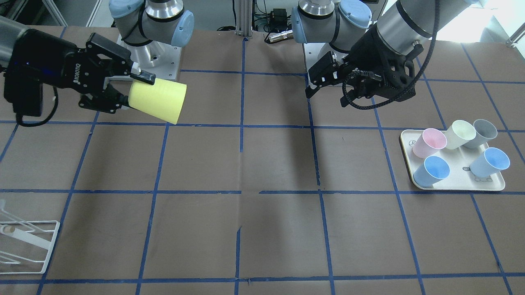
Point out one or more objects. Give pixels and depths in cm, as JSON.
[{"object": "cream cup", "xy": [460, 132], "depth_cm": 93.9}, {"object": "blue cup on tray", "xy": [489, 162], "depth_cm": 88.0}, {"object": "pink cup", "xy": [430, 140], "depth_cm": 92.2}, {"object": "beige plastic tray", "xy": [432, 164], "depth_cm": 87.3}, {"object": "blue cup off tray corner", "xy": [434, 169], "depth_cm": 87.5}, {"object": "white wire cup rack", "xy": [21, 235], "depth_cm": 64.7}]
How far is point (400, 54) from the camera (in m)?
0.44
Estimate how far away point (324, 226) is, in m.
0.81
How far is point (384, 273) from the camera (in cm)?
75.6
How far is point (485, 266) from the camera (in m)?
0.78
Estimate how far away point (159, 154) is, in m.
0.90
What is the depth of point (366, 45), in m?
0.46
